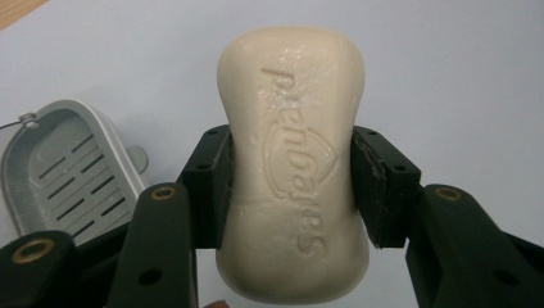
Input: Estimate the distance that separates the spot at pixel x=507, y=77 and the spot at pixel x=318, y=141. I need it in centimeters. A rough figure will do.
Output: I get 25 cm.
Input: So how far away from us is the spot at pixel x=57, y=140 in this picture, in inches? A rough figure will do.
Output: Approximately 7 in.
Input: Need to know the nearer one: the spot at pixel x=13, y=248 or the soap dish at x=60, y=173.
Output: The spot at pixel x=13, y=248 is nearer.
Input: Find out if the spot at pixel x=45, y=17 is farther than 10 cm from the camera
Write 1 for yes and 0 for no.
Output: 1
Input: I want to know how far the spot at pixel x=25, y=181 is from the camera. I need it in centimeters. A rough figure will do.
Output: That's 19 cm.
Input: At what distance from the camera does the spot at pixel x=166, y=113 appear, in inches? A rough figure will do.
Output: Roughly 9 in from the viewpoint.
